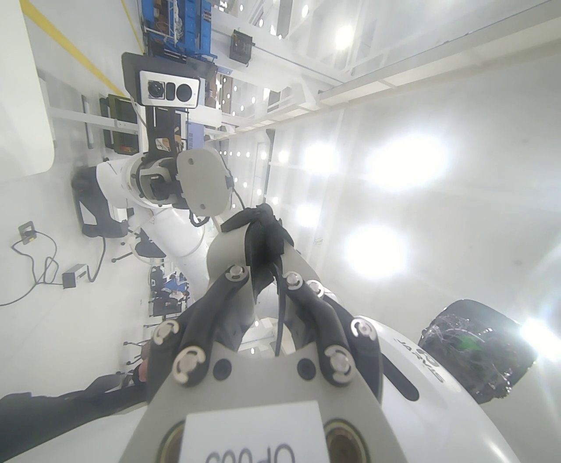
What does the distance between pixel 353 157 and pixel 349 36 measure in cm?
275.8

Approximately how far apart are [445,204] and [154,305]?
648.5 centimetres

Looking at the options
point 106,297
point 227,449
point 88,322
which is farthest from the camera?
point 106,297

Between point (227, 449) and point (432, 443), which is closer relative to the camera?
point (227, 449)

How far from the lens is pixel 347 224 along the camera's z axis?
16.745ft

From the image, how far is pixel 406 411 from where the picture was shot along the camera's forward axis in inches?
9.87

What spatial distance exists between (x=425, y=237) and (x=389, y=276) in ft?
3.699

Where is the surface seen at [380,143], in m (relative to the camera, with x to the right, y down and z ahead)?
(2.589, -2.026, 4.586)

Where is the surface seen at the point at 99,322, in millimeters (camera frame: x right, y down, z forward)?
(-1874, 1010, 2151)

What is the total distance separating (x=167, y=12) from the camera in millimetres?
4067

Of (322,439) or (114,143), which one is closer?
(322,439)

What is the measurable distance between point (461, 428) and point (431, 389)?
39 millimetres

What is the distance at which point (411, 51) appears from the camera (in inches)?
154.25

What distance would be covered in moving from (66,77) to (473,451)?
2799 millimetres

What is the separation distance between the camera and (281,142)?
263.61 inches

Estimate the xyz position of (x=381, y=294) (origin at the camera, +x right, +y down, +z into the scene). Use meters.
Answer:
(2.664, 1.531, 4.661)

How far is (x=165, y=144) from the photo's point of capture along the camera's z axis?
253mm

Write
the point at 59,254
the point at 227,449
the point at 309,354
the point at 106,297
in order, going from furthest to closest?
the point at 106,297 → the point at 59,254 → the point at 309,354 → the point at 227,449

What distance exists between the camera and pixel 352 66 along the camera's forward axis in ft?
15.520

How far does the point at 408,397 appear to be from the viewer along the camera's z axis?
26.4 centimetres

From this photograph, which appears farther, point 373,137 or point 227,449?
point 373,137

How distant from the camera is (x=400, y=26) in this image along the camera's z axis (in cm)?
396.8

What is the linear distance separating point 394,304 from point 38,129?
5604 mm
